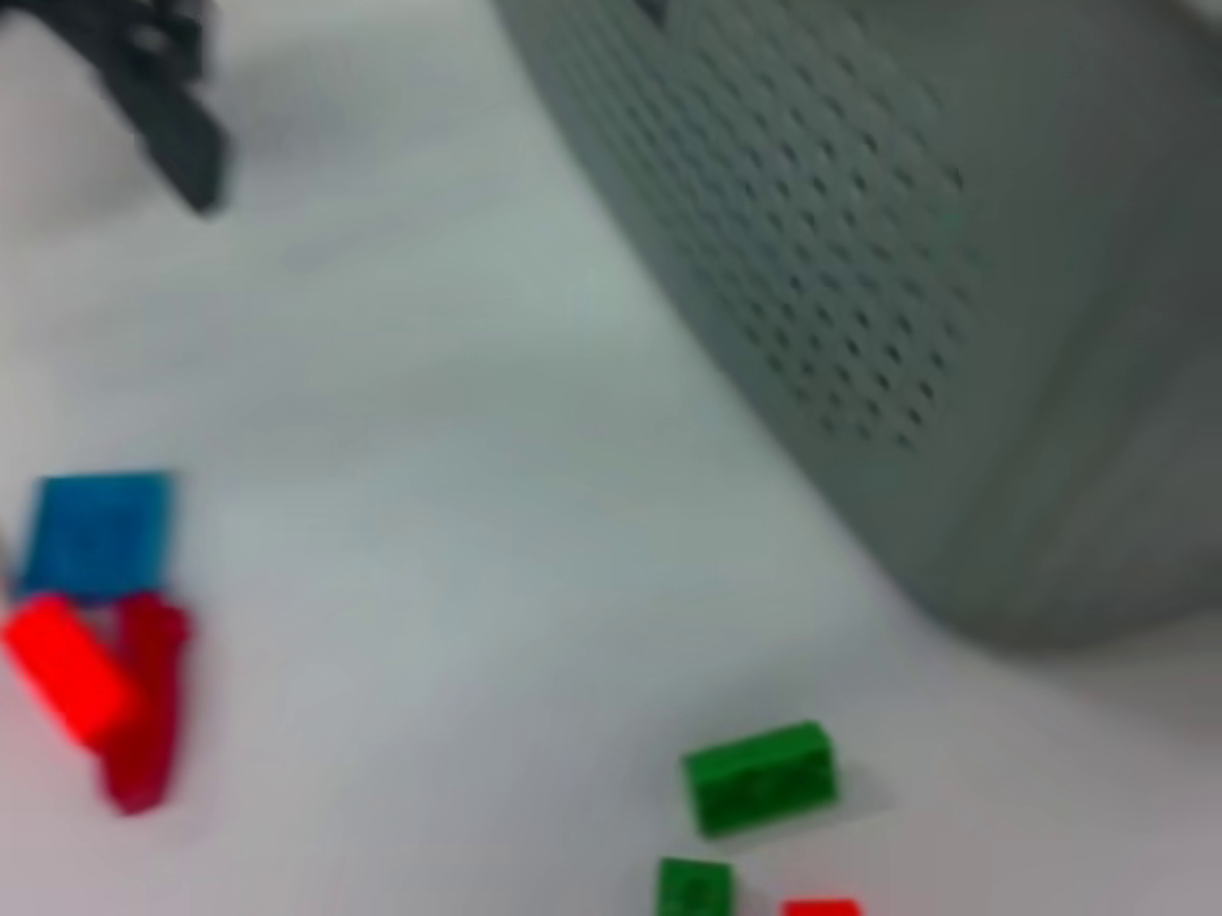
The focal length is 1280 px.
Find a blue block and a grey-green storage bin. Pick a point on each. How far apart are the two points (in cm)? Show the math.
Blue block: pixel (100, 532), depth ≈ 32.3 cm
Grey-green storage bin: pixel (908, 149), depth ≈ 21.8 cm
Difference across the image ≈ 18.8 cm
Depth difference = 32.3 − 21.8 = 10.5 cm
Straight-line distance = √(difference across the image² + depth difference²) = √(18.8² + 10.5²) = 21.5 cm
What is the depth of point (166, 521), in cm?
33.1
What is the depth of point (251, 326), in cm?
36.9
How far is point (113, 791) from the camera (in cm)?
28.9
